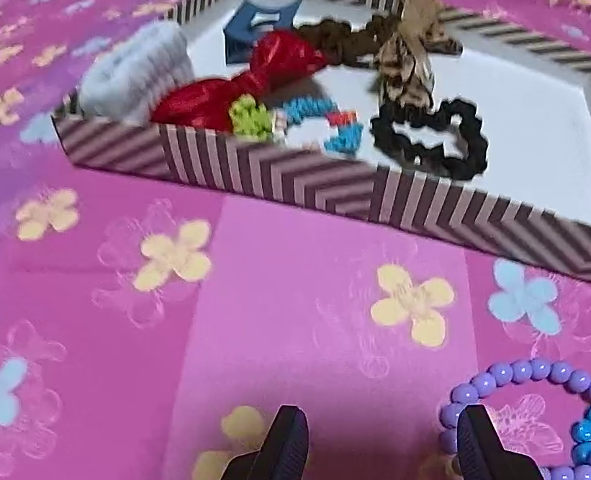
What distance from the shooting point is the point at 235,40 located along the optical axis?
0.287 meters

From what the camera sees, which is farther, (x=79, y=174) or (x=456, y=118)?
(x=456, y=118)

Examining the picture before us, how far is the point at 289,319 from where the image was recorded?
176mm

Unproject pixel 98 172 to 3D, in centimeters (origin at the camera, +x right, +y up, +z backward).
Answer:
(-11.6, 4.2, -23.9)

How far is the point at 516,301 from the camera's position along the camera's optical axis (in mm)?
179

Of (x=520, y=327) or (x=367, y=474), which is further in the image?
(x=520, y=327)

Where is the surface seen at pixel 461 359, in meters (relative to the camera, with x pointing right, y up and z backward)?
(0.066, -0.047, -0.162)

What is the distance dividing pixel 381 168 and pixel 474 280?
0.217ft

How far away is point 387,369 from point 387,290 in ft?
0.120

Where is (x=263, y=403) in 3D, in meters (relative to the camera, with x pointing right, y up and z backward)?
(-0.013, -0.059, -0.154)

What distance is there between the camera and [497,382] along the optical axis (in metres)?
0.151

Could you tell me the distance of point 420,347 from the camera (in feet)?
0.546

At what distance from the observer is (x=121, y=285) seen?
0.622 ft

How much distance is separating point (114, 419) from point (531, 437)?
162 millimetres

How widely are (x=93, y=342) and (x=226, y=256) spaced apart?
0.071 m

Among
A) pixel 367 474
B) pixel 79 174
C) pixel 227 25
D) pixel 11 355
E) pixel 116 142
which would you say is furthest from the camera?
pixel 227 25

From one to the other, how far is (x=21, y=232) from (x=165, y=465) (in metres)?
0.154

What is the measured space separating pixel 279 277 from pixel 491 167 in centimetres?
13.9

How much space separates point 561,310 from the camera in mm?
175

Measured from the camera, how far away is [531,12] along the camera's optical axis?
1.407ft

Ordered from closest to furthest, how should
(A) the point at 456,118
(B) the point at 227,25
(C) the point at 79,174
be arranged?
(C) the point at 79,174, (A) the point at 456,118, (B) the point at 227,25

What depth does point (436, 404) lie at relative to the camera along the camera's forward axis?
0.151 metres

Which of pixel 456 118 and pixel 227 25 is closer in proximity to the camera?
pixel 456 118
